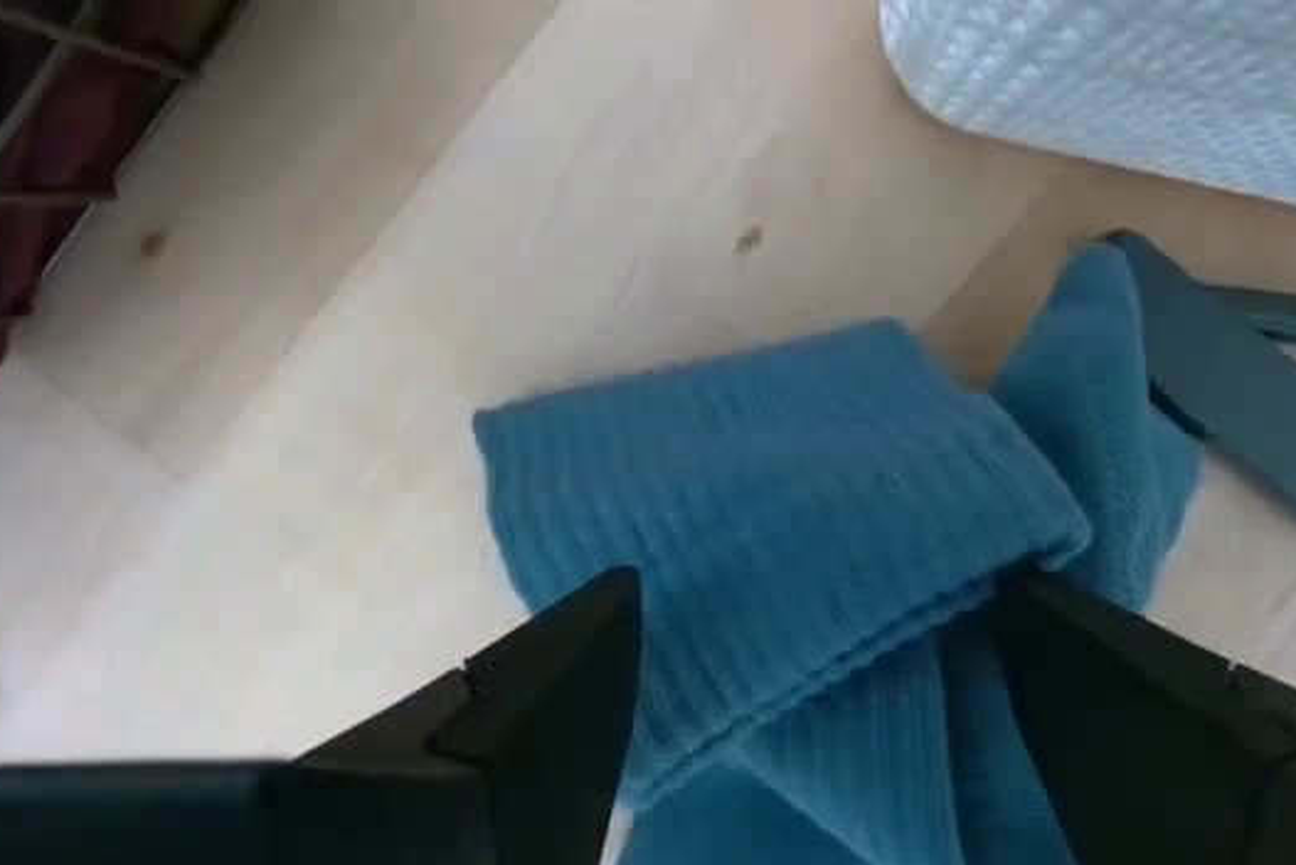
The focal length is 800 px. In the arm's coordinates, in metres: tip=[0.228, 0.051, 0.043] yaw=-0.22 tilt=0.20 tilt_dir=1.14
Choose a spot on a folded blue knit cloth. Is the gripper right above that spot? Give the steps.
Folded blue knit cloth: pixel (792, 533)
Spot straight below the gripper: (811, 590)
Error right in the picture ≈ -0.002 m
Error up in the picture ≈ 0.006 m
Picture right, in the arm's axes = (cos(yaw), sin(yaw)) = (cos(-0.22), sin(-0.22)) = (0.976, -0.218)
Picture up, in the arm's axes = (-sin(yaw), cos(yaw)) = (0.218, 0.976)
Move = error right * picture right + error up * picture up = -0.002 * (0.976, -0.218) + 0.006 * (0.218, 0.976) = (-0.001, 0.006) m
Goal = tip + move = (0.228, 0.051) + (-0.001, 0.006) = (0.227, 0.057) m
Length of the move = sqrt((-0.001)^2 + 0.006^2) = 0.006 m
Lined up (within 0.02 m)? 0.006 < 0.02, so yes
